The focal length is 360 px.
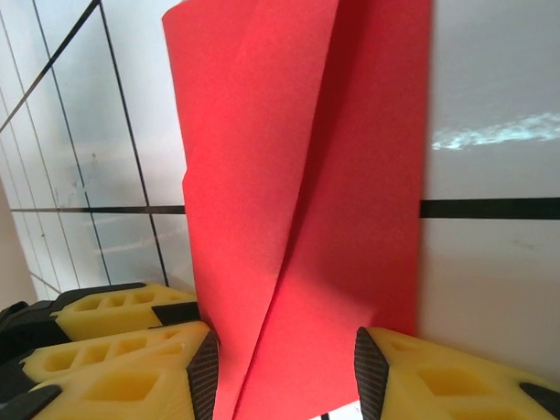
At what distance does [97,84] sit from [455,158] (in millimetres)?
186

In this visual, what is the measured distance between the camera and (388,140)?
79 mm

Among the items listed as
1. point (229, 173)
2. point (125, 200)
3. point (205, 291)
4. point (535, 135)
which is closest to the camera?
point (535, 135)

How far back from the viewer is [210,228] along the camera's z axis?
0.125 meters

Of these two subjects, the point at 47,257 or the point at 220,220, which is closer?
the point at 220,220

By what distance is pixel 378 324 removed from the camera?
9.3cm

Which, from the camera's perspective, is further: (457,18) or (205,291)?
(205,291)

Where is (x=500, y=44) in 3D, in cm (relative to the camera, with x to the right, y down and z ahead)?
(3.8, -2.8, 6.2)

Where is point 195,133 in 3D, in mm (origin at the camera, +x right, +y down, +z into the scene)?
(-31, -28, 132)

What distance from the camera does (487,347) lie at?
0.247 feet

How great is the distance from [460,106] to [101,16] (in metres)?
0.169

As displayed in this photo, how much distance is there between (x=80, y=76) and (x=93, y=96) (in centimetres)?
1.8

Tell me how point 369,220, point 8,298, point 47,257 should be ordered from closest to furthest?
point 369,220, point 47,257, point 8,298

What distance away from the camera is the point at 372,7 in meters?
0.074

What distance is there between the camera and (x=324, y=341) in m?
0.107

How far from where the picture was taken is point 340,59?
82 mm

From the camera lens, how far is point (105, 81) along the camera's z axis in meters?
0.182

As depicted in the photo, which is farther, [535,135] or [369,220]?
[369,220]

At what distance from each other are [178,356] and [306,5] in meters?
0.082

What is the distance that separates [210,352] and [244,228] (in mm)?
39

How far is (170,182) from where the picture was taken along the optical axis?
0.158 metres

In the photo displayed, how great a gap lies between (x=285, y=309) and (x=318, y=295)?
16mm

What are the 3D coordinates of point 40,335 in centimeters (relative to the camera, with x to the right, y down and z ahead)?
(-9.8, 5.1, 14.5)
